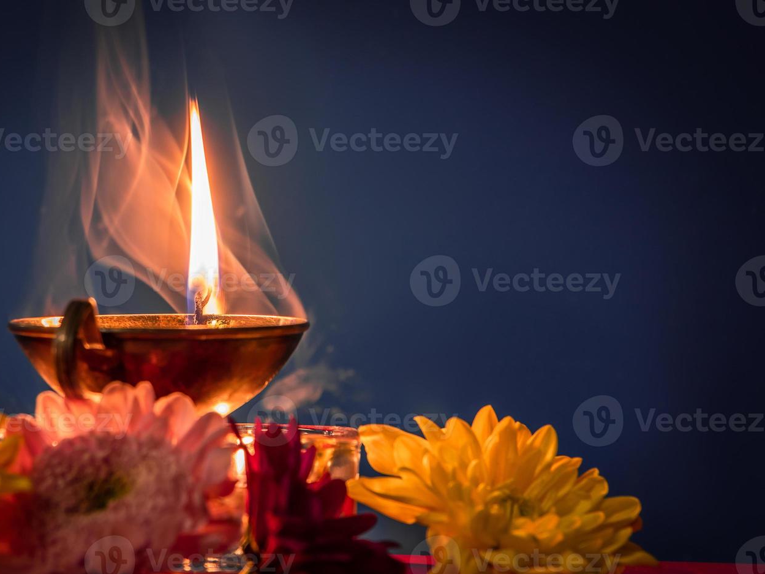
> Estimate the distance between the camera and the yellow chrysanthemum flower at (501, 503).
About 304 millimetres.
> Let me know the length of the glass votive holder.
Looks like 55 millimetres.
